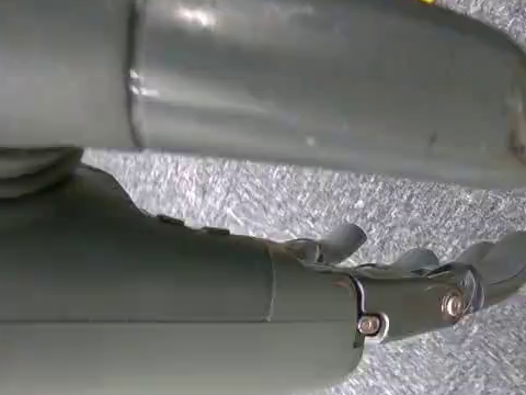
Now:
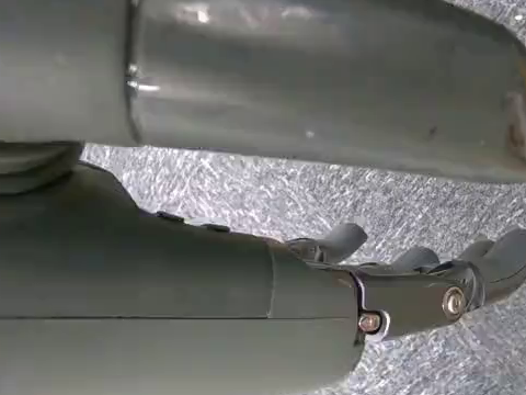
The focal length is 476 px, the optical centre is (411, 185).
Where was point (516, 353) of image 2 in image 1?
out of view
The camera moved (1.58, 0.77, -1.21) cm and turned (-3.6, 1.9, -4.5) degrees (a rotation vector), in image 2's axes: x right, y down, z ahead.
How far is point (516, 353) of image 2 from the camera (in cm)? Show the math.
In image 1: out of view, so can't triangulate
Depth by eye ≈ 72.4 cm
